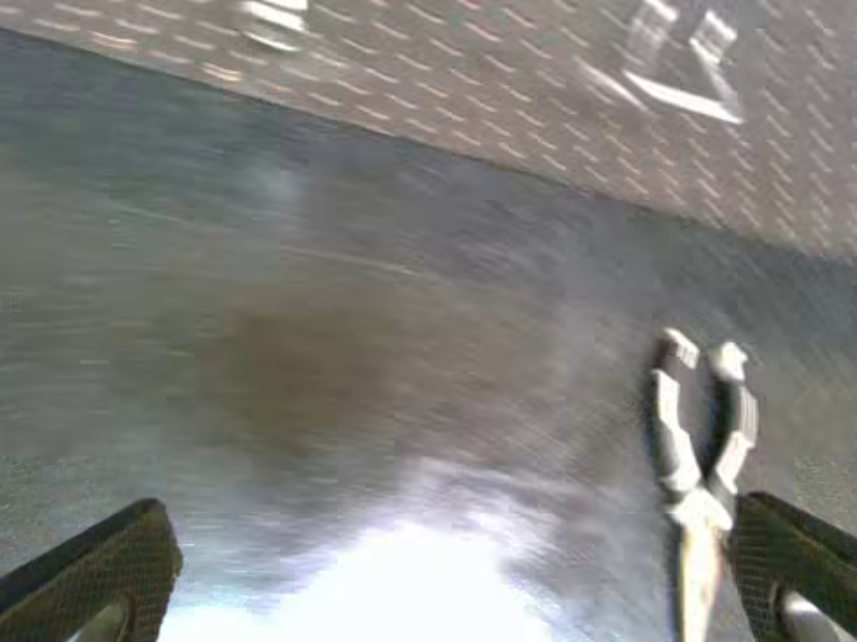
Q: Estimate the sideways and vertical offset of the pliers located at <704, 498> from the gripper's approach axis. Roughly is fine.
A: It's 13 cm to the right and 14 cm down in the gripper's frame.
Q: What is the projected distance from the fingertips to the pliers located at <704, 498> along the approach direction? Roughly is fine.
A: 16 cm ahead.
